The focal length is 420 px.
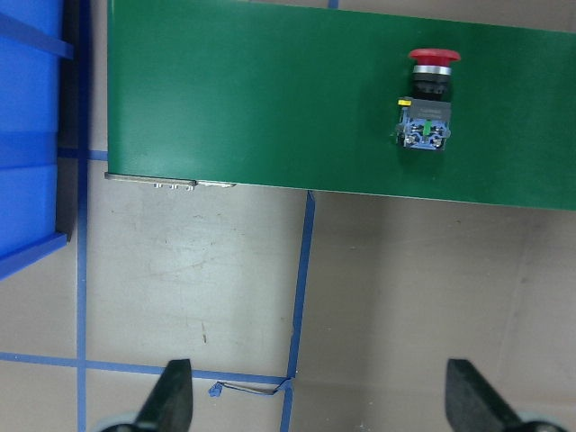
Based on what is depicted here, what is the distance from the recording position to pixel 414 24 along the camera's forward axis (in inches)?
13.63

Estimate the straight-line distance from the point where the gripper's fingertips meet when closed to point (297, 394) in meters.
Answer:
0.359

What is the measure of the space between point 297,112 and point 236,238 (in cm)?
16.0

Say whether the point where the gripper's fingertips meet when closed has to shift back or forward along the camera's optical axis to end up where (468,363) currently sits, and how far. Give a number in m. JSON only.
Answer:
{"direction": "back", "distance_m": 0.020}

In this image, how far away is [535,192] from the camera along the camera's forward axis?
14.62 inches

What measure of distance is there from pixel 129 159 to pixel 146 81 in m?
0.068

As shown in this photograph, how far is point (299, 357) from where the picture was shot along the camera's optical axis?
0.478 m

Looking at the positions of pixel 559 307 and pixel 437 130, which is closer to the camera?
pixel 437 130

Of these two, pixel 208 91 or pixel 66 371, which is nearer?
pixel 208 91

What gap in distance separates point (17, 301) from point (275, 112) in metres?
0.358

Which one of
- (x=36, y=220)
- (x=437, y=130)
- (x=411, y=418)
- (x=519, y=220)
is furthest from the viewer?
(x=411, y=418)

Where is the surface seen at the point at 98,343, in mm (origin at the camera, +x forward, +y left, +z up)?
(472, 217, -142)

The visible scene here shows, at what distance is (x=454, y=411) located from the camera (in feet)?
0.454

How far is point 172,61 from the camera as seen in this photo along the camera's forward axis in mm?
350

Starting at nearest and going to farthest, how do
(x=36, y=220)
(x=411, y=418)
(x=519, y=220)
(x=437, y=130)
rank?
(x=437, y=130), (x=36, y=220), (x=519, y=220), (x=411, y=418)

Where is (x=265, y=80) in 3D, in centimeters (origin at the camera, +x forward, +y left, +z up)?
(35.4, 2.1, 11.6)

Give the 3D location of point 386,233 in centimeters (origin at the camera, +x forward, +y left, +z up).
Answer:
(45.1, -10.4, -1.7)

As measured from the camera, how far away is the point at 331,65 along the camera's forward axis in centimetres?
35.2

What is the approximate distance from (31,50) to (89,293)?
250 millimetres

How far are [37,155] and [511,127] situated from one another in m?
0.431

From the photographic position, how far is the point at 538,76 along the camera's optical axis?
35.5cm

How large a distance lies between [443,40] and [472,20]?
0.092 metres

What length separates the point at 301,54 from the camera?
35.0 cm

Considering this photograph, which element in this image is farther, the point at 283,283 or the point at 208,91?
the point at 283,283

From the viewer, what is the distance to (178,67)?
350 mm

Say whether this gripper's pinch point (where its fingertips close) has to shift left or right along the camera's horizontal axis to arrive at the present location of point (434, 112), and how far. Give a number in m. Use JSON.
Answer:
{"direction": "right", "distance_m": 0.105}

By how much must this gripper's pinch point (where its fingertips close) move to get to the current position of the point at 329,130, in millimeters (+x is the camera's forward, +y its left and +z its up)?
(201, -22, 133)
